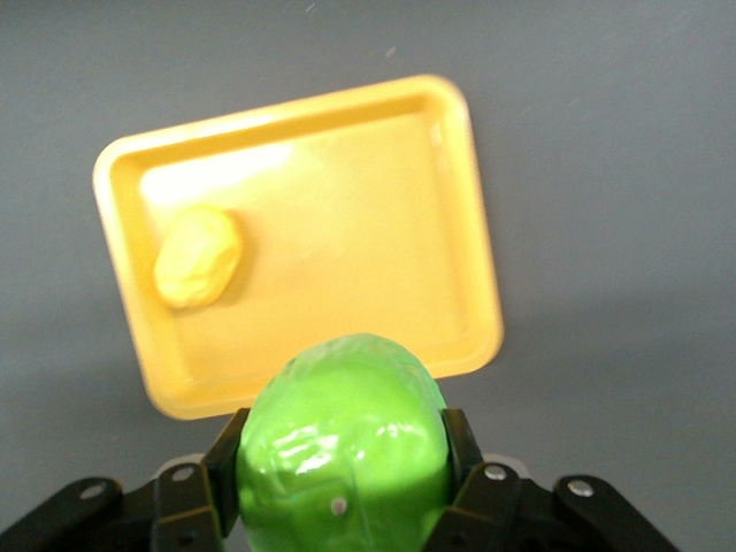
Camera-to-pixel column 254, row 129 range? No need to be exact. 0.39m.
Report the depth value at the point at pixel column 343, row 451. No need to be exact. 0.12m.
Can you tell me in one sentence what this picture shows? A black gripper holds a shiny green rounded object near a yellow tray that has a small yellow lump in it, all above a plain grey surface.
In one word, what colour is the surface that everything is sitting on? Grey
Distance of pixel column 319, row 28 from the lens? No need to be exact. 0.40m.
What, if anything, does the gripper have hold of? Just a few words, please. A shiny green rounded object
